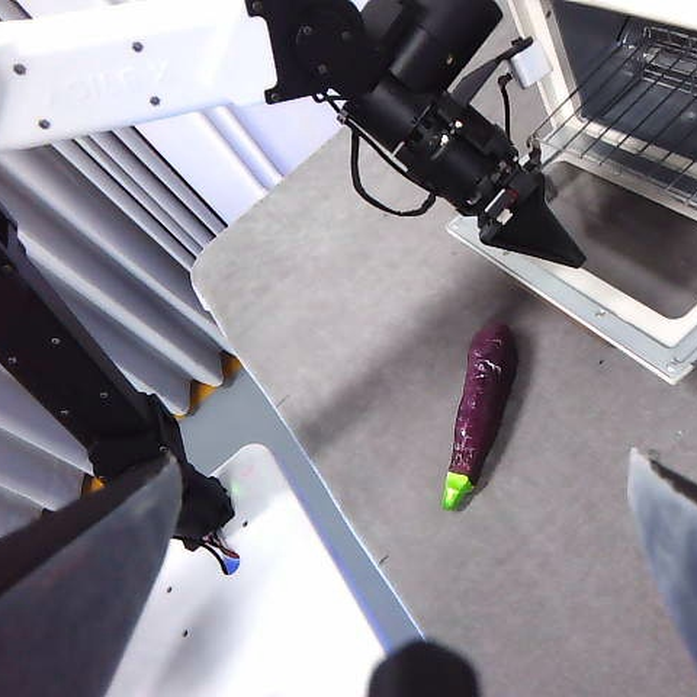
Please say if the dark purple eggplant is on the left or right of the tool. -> right
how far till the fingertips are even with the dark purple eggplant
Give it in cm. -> 37.9 cm
